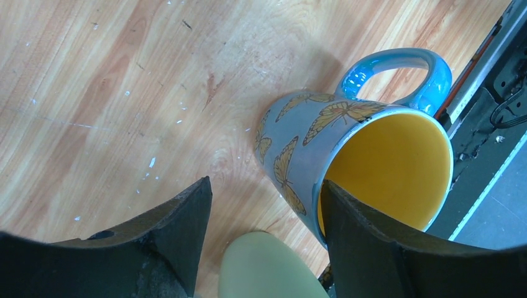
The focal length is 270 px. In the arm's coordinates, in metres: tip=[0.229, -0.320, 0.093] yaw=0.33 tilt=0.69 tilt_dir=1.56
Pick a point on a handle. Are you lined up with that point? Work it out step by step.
Handle: pixel (425, 99)
Going straight down, the gripper lands at: (239, 148)
Error right in the picture ≈ 0.081 m
Error up in the picture ≈ 0.047 m
Picture right, in the arm's axes = (cos(yaw), sin(yaw)) = (cos(0.33), sin(0.33)) = (0.946, 0.324)
Picture up, in the arm's axes = (-sin(yaw), cos(yaw)) = (-0.324, 0.946)
Move = error right * picture right + error up * picture up = 0.081 * (0.946, 0.324) + 0.047 * (-0.324, 0.946) = (0.061, 0.071) m
Target = tip + move = (0.229, -0.320) + (0.061, 0.071) = (0.290, -0.249) m
Distance to move = sqrt(0.061^2 + 0.071^2) = 0.094 m
Lined up (within 0.02 m)? 0.094 >= 0.02, so no
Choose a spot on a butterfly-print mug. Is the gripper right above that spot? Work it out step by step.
Butterfly-print mug: pixel (372, 145)
Going straight down, the gripper lands at: (239, 148)
Error right in the picture ≈ 0.084 m
Error up in the picture ≈ 0.013 m
Picture right, in the arm's axes = (cos(yaw), sin(yaw)) = (cos(0.33), sin(0.33)) = (0.946, 0.324)
Picture up, in the arm's axes = (-sin(yaw), cos(yaw)) = (-0.324, 0.946)
Move = error right * picture right + error up * picture up = 0.084 * (0.946, 0.324) + 0.013 * (-0.324, 0.946) = (0.075, 0.040) m
Target = tip + move = (0.229, -0.320) + (0.075, 0.040) = (0.304, -0.280) m
Distance to move = sqrt(0.075^2 + 0.040^2) = 0.085 m
Lined up (within 0.02 m)? 0.085 >= 0.02, so no
